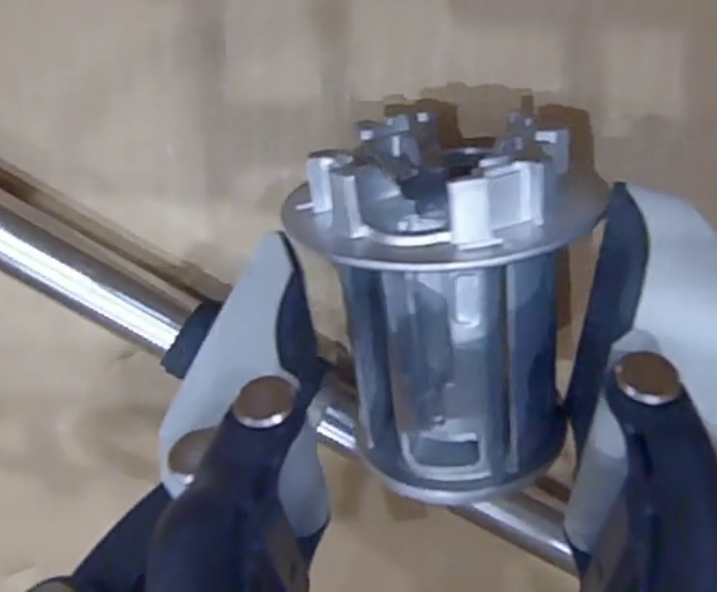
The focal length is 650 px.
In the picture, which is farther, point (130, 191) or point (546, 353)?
point (130, 191)

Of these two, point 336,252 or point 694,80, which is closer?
point 336,252

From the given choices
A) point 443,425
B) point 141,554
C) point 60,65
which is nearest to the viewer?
point 141,554

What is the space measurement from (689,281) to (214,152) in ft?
0.352

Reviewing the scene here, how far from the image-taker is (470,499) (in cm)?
11.5

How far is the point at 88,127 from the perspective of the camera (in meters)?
0.152

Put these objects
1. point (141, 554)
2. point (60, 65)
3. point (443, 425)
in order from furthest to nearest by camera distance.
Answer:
point (60, 65) > point (443, 425) > point (141, 554)

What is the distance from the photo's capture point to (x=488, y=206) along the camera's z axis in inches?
3.68

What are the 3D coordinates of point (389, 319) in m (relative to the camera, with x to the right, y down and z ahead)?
(0.004, 0.005, 0.105)

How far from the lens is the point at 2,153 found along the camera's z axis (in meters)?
0.157

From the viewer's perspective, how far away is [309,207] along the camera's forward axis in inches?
4.28

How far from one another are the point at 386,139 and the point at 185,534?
0.065 m

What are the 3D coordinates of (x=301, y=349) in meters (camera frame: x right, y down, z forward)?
(-0.010, 0.010, 0.110)

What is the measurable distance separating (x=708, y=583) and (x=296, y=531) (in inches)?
1.96

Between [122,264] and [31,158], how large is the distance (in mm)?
32

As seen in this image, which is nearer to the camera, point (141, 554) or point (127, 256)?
point (141, 554)

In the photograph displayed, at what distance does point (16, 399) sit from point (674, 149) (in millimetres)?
172

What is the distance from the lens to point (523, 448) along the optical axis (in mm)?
113

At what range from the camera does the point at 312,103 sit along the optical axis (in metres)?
0.144

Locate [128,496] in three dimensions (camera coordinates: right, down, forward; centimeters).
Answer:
(-6.0, 5.3, 19.0)

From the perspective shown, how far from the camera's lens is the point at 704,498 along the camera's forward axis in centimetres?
6.6

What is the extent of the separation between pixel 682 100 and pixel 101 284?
0.134 metres

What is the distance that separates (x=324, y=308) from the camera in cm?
16.3
